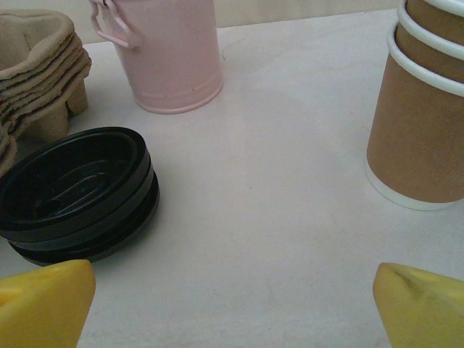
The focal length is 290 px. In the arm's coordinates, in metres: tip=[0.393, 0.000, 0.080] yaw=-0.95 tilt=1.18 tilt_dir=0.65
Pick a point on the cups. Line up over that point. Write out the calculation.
Cups: at (424, 123)
Spot straight below the gripper: (243, 325)
Offset right in the image ≈ 0.090 m
Offset up in the image ≈ 0.069 m
Image right, in the arm's axes = (cos(yaw), sin(yaw)) = (cos(-0.95), sin(-0.95)) = (0.582, -0.813)
Image up, in the arm's axes = (-sin(yaw), cos(yaw)) = (0.813, 0.582)
Move = offset right × image right + offset up × image up = 0.090 × (0.582, -0.813) + 0.069 × (0.813, 0.582) = (0.108, -0.033) m
Target = tip + move = (0.393, 0.000) + (0.108, -0.033) = (0.501, -0.033) m
Distance to move = √(0.108² + (-0.033)²) = 0.113 m
Lined up to begin with (within 0.02 m)? 0.113 ≥ 0.02, so no
